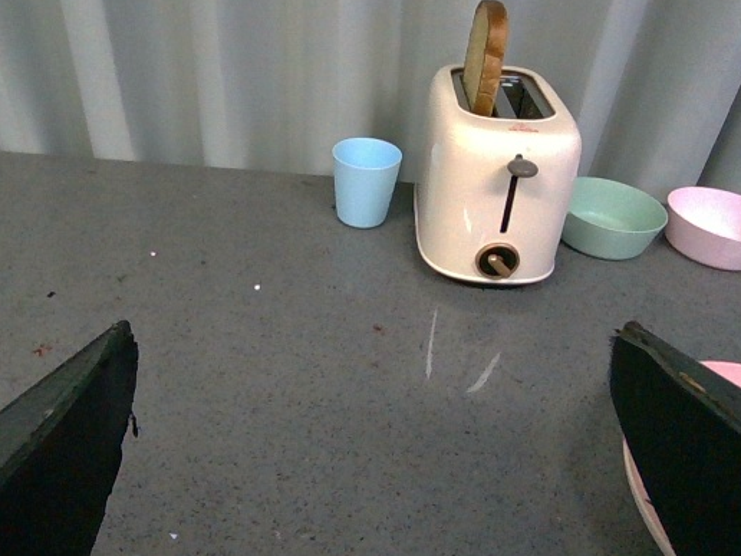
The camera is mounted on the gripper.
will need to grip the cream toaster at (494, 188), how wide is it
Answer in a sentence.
The width of the cream toaster at (494, 188) is 13.8 centimetres.
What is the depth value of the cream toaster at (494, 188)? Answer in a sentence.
From where the picture was taken, the cream toaster at (494, 188) is about 49.6 centimetres away.
